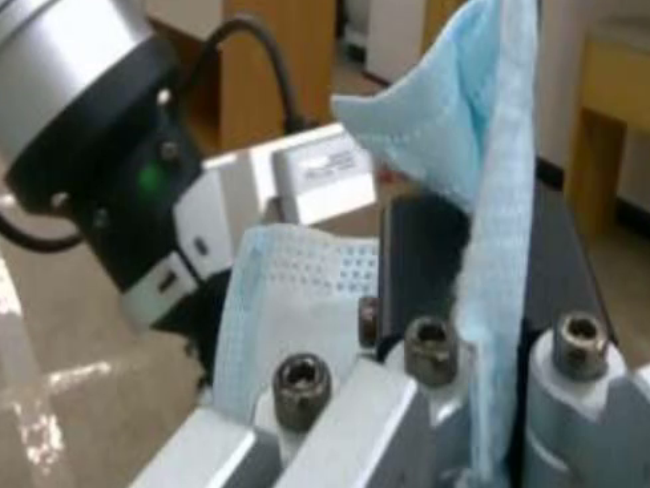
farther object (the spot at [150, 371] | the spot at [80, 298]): spot at [80, 298]
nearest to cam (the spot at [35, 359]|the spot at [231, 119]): spot at [35, 359]
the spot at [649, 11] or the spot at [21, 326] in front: spot at [21, 326]
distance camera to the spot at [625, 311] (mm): 1221
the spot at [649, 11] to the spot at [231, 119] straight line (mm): 981
